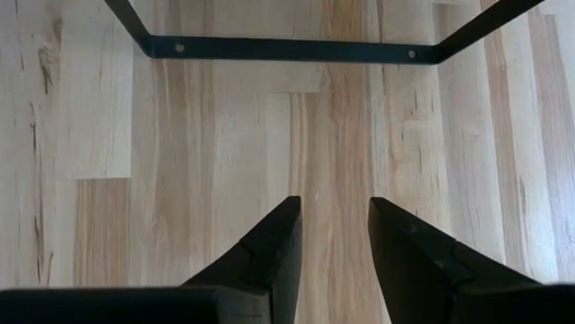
What's the depth of the spot at (286,211) in this frame?
Answer:
About 9.3 cm
what depth is the spot at (292,221) at
Answer:
About 8.6 cm
Of the two, the spot at (117,4) and the spot at (241,186), which is closest to the camera?
Answer:
The spot at (117,4)
Under 39 cm from the camera, the spot at (42,89)?
Answer:
Yes
At what distance from the camera does the spot at (482,73) appear?
Answer:
About 27.2 cm
the camera and the spot at (40,76) less than 15 cm apart?
Answer:
No
